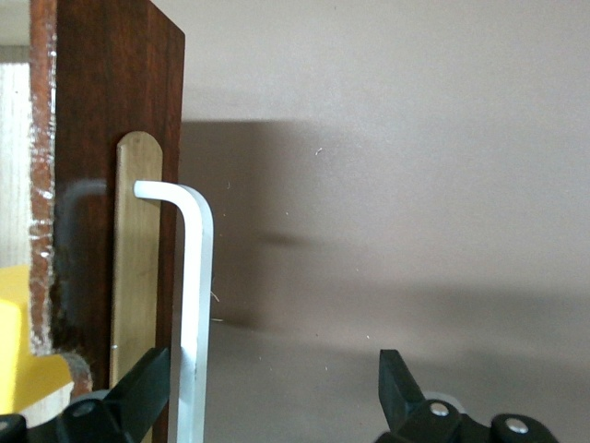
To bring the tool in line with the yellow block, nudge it left.
